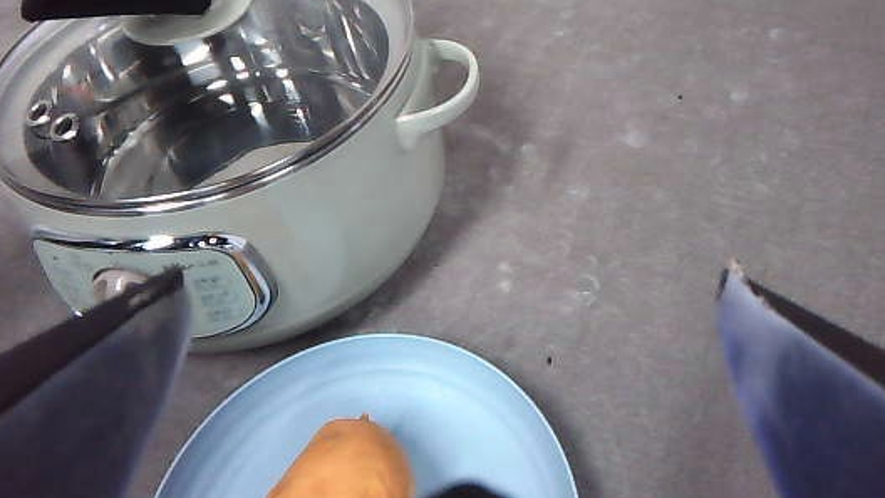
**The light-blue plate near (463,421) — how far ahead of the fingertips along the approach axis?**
196mm

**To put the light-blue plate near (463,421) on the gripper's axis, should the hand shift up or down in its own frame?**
down

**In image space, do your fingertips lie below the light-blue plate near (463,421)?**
no

